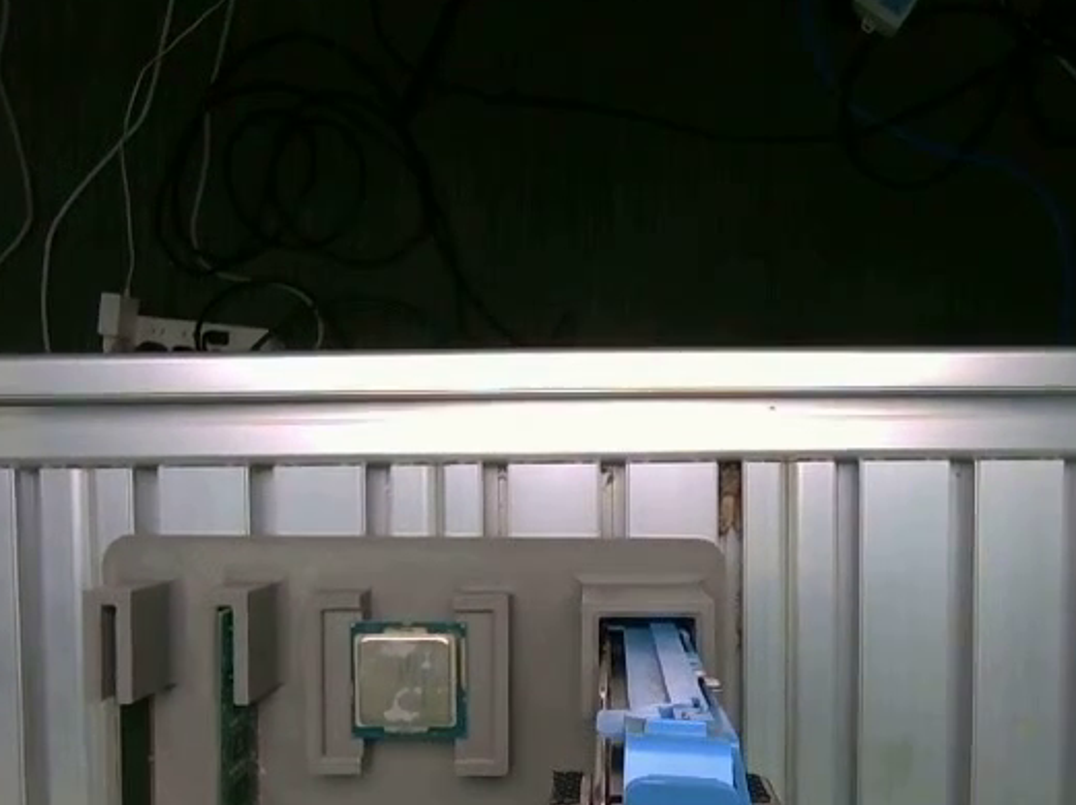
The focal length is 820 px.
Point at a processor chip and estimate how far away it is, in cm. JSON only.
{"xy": [405, 682], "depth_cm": 25.8}
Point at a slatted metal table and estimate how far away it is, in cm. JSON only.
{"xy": [988, 647], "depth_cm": 28.3}
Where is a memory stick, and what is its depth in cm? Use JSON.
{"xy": [236, 770], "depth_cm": 25.6}
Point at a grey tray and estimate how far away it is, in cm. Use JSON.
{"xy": [515, 574], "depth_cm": 26.8}
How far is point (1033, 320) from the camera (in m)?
1.118
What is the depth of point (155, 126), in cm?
109.7
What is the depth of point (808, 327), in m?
1.113
